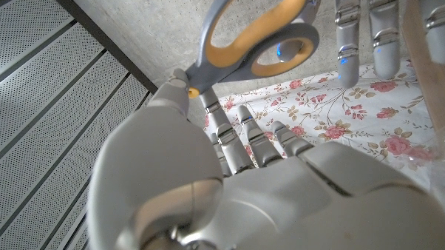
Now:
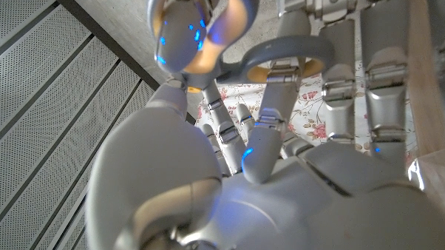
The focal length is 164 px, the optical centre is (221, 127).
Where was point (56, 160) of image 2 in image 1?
[63, 170]
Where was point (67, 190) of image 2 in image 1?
[73, 199]
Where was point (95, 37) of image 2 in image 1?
[108, 51]
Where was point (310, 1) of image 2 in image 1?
out of view
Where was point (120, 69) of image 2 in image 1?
[129, 81]
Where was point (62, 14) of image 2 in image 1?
[78, 31]
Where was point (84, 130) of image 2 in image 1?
[92, 140]
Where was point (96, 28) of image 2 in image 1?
[109, 43]
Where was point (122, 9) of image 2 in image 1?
[134, 26]
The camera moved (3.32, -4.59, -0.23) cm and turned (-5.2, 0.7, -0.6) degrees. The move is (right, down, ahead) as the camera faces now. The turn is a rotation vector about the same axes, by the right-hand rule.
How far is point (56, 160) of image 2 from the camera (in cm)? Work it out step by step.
Same point in image 1: (63, 170)
Lens distortion: small
Corrected for the turn = (63, 170) rotated by (5.2, -0.7, 0.6) degrees = (62, 153)
Shift in y = 153 - 160 = -7 px, too small to triangulate
Depth by eye ≈ 97.0 cm
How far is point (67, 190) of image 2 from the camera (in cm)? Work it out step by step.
Same point in image 1: (73, 199)
Lens distortion: small, but non-square pixels can throw off triangulation
Depth by eye ≈ 100.0 cm
